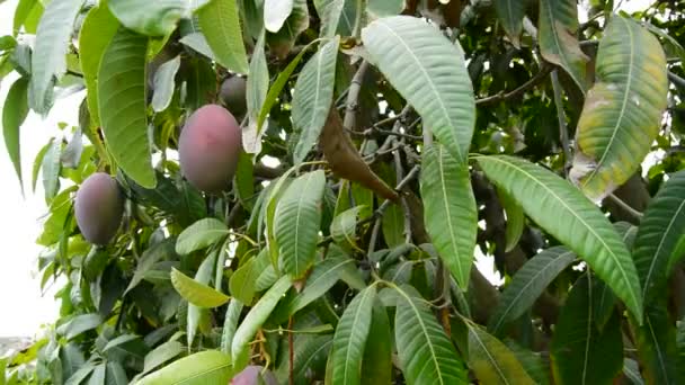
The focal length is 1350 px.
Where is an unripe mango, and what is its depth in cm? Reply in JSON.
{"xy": [210, 149], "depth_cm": 155.4}
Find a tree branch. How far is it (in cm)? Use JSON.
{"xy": [518, 89], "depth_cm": 172.5}
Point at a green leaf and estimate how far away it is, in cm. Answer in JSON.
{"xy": [620, 108], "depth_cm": 122.2}
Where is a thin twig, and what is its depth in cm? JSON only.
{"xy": [561, 124], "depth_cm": 168.2}
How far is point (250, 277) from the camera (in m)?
1.47
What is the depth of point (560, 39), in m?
1.36
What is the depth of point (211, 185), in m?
1.58
